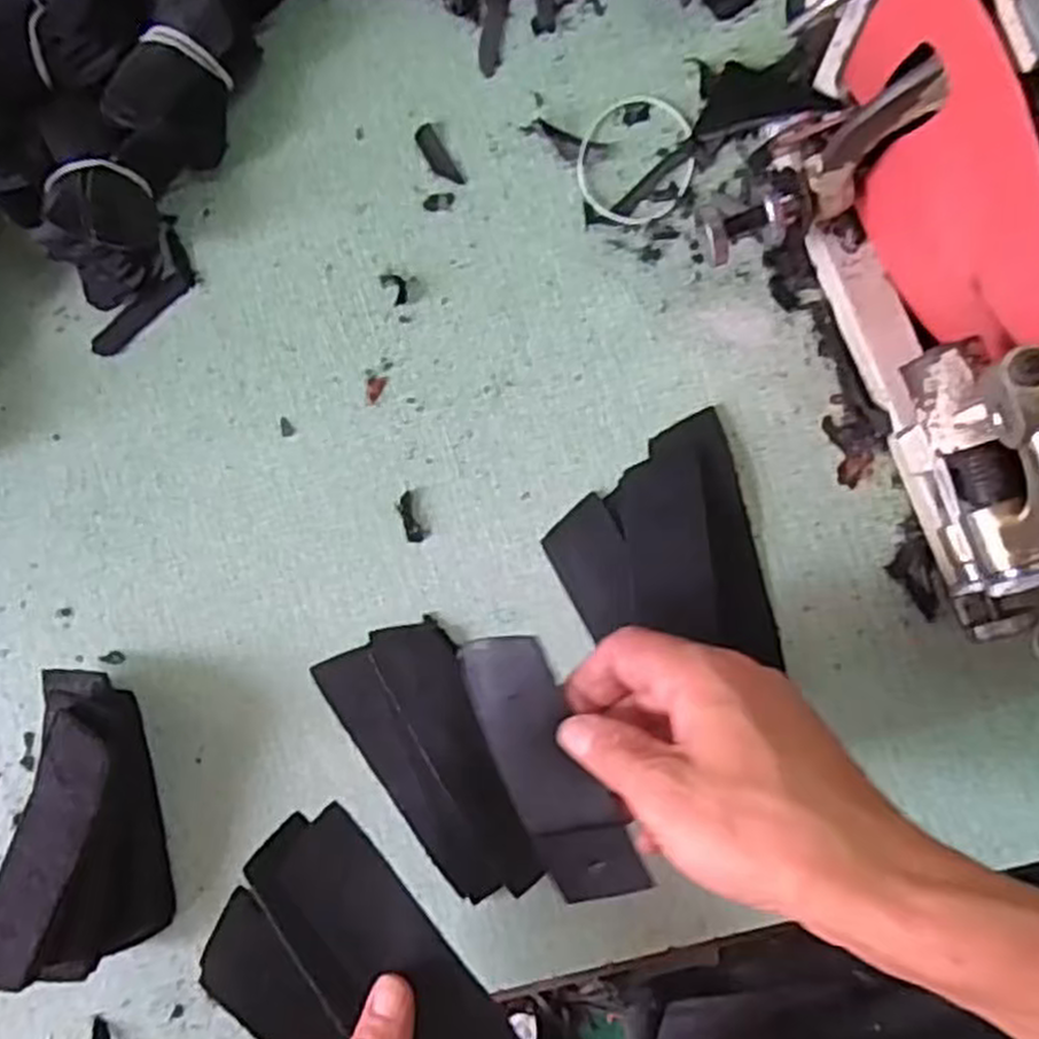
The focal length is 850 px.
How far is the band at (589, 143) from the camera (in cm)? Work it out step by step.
Edges: (634, 95), (634, 228)
Physical size ≈ 6.0 cm
Size in the image = 228 - 95 = 133 px
Depth = focal length · physical size / size in the image = 850 · 6.0 / 133 = 38.3 cm
